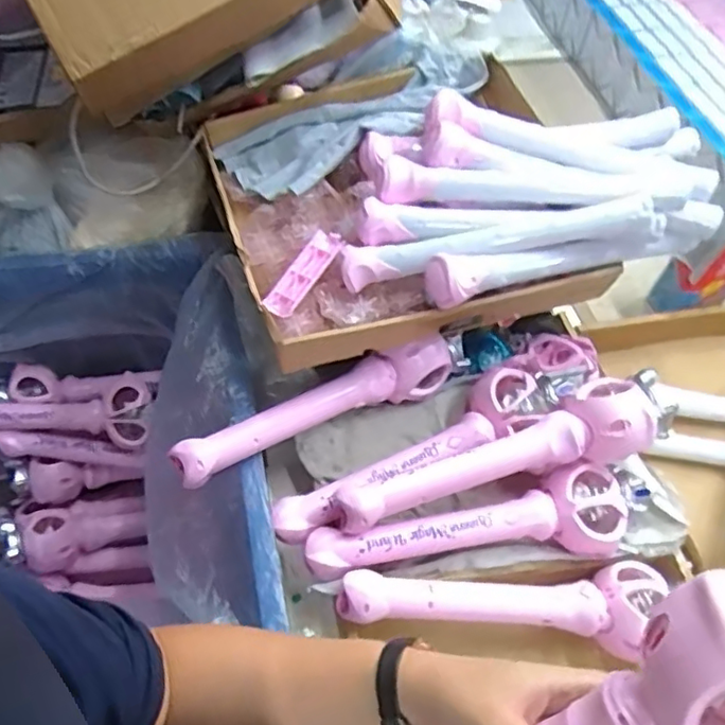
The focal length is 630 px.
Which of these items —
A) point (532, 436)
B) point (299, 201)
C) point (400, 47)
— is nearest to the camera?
point (532, 436)

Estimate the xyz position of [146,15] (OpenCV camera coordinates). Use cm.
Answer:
(-38.8, -61.9, 115.7)

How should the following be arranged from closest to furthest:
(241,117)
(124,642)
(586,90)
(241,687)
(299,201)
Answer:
(124,642) < (241,687) < (299,201) < (241,117) < (586,90)

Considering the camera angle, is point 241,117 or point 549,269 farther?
point 241,117

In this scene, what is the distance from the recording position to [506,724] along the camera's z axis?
0.299 meters

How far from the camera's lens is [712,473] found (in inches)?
31.34

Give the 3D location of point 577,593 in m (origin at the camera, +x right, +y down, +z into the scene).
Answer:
(0.213, 0.231, 0.633)

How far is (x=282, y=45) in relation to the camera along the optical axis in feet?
2.489

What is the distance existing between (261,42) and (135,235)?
0.301 metres

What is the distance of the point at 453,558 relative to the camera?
66.5 centimetres

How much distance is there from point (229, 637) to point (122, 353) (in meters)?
0.648

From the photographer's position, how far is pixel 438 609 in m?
0.592

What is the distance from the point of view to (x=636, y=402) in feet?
2.106

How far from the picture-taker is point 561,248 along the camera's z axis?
2.162ft

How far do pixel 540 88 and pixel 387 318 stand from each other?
2.921 feet

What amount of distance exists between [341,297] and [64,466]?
53.8 cm

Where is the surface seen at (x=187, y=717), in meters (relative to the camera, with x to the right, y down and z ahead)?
(-0.107, 0.216, 0.368)

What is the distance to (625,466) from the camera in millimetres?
709

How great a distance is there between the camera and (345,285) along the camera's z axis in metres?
0.681

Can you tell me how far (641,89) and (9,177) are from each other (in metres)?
1.082

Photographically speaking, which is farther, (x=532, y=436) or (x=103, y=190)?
(x=103, y=190)

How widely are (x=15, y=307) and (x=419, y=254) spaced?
1.838ft

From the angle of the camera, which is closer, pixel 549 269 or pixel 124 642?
pixel 124 642
